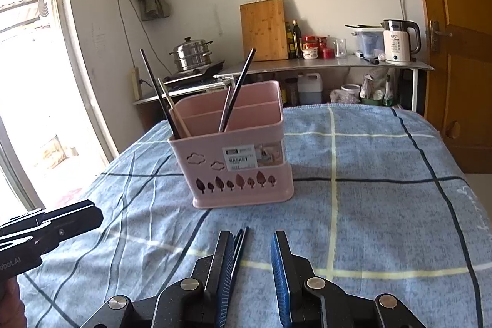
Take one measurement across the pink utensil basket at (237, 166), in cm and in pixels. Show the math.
True size: about 13.7 cm
Edge pixels: (175, 155), (283, 140)
Size in pixels = sqrt((283 - 175)^2 + (155 - 140)^2) = 109 px
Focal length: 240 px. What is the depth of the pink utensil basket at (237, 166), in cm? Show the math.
Depth = focal length * true size / size in pixels = 240 * 13.7 / 109 = 30.2 cm
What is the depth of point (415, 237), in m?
0.209
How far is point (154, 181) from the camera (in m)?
0.422
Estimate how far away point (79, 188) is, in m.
2.031
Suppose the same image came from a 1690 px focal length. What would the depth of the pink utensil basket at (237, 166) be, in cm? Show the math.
Depth = focal length * true size / size in pixels = 1690 * 13.7 / 109 = 212.4 cm
